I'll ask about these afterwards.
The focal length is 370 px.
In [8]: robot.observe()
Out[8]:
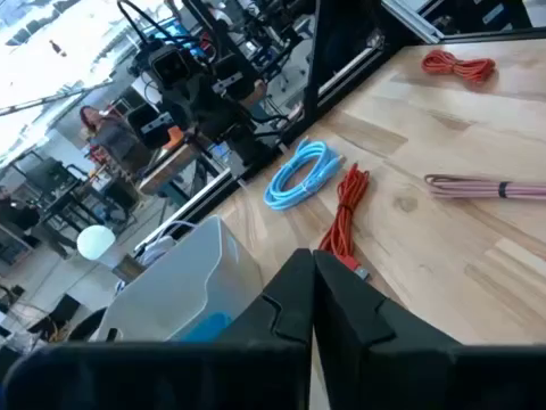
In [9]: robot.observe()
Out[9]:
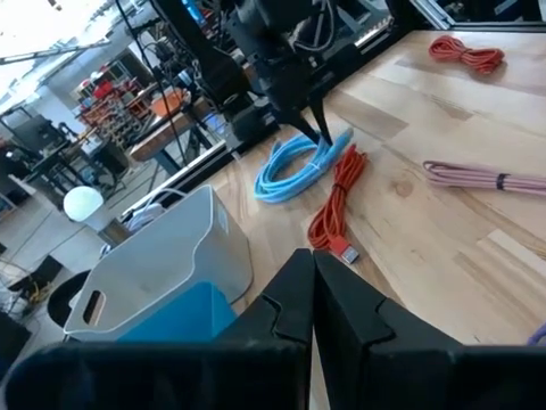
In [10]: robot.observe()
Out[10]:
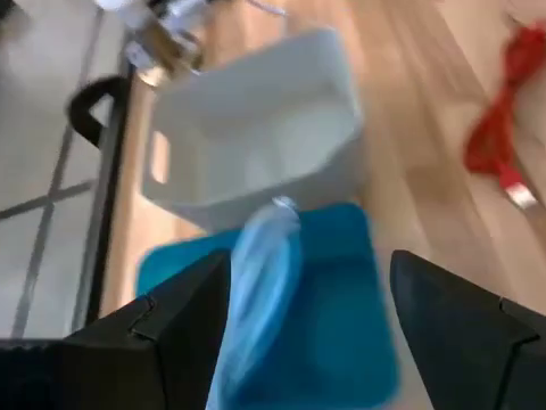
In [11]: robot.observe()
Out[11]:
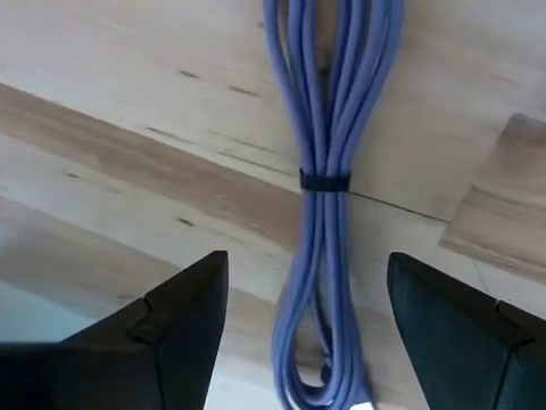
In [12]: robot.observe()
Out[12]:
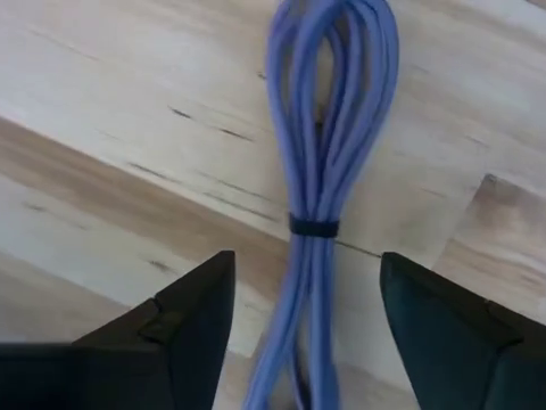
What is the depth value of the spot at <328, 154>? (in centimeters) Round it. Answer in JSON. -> {"result_cm": 10}
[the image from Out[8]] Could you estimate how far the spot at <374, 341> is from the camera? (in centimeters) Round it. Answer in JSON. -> {"result_cm": 6}
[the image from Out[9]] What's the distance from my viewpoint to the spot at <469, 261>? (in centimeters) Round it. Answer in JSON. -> {"result_cm": 26}
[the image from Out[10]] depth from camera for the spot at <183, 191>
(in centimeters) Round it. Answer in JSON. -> {"result_cm": 39}
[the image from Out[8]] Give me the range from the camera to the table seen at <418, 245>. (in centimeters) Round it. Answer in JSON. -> {"result_cm": 31}
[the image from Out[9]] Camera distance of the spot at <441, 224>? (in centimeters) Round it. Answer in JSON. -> {"result_cm": 30}
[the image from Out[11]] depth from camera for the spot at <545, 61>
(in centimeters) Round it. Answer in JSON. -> {"result_cm": 9}
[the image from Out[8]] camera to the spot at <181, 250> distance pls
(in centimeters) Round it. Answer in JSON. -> {"result_cm": 48}
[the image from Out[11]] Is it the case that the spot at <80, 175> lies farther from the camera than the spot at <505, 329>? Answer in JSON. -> {"result": true}
